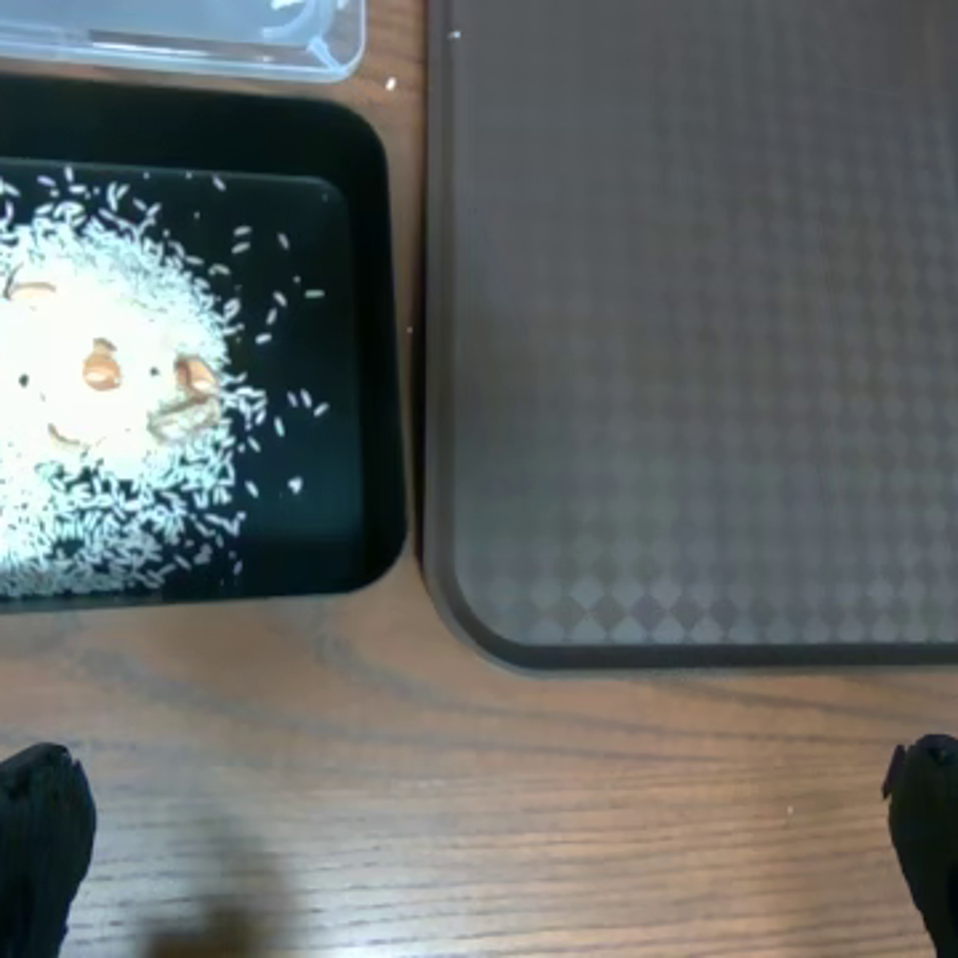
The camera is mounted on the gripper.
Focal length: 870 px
Does the direction the gripper faces take it within 5 cm of the black tray at (283, 160)?
Answer: No
What advance is still needed to bring the fingertips level with the black tray at (283, 160), in cm?
Answer: 29.8 cm
